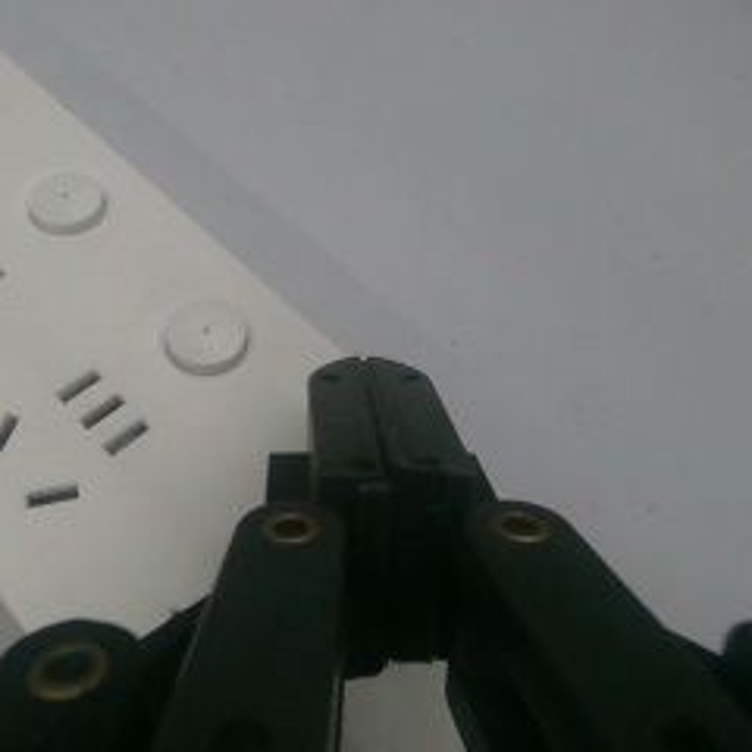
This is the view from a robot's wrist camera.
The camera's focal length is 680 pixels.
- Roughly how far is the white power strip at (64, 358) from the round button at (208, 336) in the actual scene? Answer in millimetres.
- 25 millimetres
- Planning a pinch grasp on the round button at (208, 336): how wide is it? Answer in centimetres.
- 1.4 centimetres
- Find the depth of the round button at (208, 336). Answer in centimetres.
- 11.8 centimetres
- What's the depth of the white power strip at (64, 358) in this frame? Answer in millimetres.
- 115 millimetres
